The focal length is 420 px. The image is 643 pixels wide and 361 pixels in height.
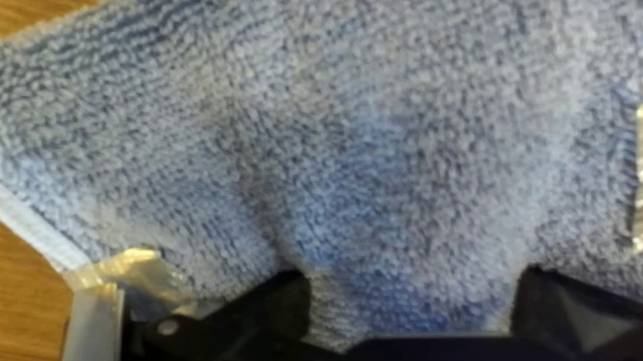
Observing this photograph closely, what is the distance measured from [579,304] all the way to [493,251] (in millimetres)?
25

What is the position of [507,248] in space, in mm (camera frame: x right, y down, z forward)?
(54, 20, 122)

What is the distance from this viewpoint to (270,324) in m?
0.09

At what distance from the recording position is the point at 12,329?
0.14m

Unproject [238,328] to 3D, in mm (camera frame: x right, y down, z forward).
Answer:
(-20, 35, 97)

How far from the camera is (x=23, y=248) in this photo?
138 mm

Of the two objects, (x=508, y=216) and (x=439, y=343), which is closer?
(x=439, y=343)

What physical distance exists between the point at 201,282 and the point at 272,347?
1.70 inches

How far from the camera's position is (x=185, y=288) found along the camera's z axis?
0.12 meters

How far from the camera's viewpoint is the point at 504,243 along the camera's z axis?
4.76 inches

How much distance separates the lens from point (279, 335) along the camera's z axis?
0.09 metres

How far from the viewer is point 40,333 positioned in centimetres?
14.6

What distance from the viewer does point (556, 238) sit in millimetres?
120

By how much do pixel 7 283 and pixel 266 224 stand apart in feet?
0.31

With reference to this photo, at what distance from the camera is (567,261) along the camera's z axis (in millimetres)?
120

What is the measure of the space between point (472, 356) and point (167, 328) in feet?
0.22

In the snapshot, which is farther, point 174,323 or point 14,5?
point 14,5

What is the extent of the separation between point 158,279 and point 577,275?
120 millimetres

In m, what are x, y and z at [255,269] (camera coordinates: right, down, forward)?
(-0.020, 0.027, 0.124)

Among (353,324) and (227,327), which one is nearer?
(227,327)
